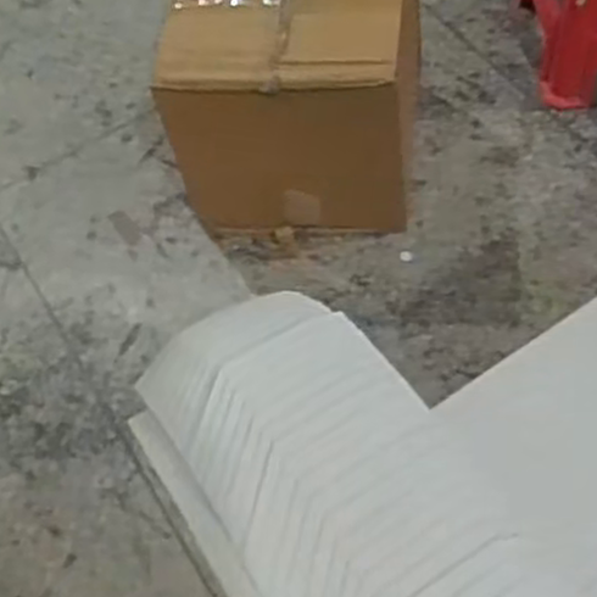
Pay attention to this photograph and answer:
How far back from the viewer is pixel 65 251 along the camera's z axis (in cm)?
168.7

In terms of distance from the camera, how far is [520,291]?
1.501 meters

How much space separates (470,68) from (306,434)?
128.6 cm

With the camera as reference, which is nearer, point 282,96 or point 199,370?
point 199,370

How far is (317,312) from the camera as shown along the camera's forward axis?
0.756 metres

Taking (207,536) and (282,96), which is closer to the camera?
(207,536)

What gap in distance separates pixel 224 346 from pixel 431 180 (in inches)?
38.15

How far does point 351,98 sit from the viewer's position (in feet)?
4.528

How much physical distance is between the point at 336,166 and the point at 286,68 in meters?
0.183

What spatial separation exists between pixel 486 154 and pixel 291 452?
1136 mm

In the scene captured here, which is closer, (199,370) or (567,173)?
(199,370)

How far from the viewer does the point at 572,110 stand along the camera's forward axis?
1701 mm

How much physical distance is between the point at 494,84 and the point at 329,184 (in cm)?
46.9

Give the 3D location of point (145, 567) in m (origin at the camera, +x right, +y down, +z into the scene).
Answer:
(-0.219, 0.389, 1.366)

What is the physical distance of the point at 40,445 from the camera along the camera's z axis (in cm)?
149.1

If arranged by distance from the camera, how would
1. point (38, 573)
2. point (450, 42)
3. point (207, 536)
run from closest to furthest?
point (207, 536) < point (38, 573) < point (450, 42)

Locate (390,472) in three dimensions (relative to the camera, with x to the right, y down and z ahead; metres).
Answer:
(0.064, 0.120, 0.638)

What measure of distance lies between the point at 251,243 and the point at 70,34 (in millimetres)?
691

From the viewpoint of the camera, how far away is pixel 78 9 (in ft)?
6.586

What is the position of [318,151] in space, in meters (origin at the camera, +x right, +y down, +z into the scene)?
(0.033, -0.232, 1.466)

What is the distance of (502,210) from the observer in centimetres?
159.8

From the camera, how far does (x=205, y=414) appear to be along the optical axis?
70.6 centimetres

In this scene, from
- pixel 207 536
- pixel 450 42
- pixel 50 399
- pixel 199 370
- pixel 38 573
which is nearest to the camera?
pixel 207 536
